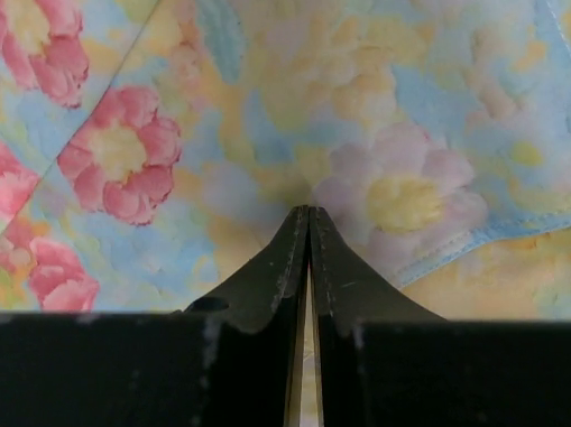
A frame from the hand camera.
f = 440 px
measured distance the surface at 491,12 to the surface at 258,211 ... 4.0 inches
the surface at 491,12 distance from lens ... 5.1 inches
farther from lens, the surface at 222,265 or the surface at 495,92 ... the surface at 222,265
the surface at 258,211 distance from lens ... 6.6 inches
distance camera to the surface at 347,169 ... 6.2 inches
